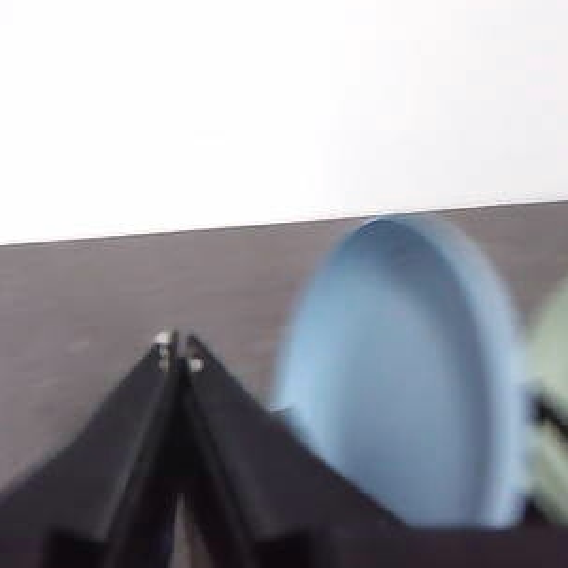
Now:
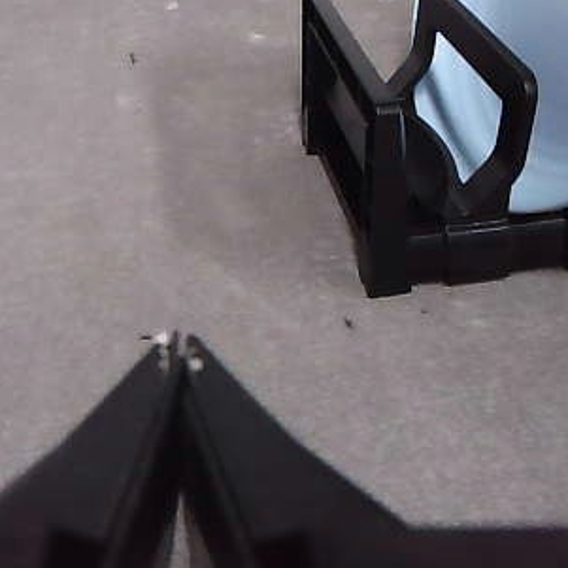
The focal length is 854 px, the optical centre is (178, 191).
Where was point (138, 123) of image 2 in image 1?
hidden
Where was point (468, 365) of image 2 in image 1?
out of view
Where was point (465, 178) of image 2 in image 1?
out of view
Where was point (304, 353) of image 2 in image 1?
out of view
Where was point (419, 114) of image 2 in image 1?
hidden
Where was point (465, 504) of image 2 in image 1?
out of view
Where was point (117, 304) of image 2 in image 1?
out of view
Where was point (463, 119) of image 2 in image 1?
hidden
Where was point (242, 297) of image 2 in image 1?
out of view
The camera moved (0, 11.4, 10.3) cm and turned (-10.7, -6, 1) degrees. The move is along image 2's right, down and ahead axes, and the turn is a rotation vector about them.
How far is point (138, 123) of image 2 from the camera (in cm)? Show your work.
In image 1: hidden, so can't triangulate
Depth ≈ 43.9 cm
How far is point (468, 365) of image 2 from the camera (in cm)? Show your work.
In image 1: out of view, so can't triangulate
Depth ≈ 28.3 cm
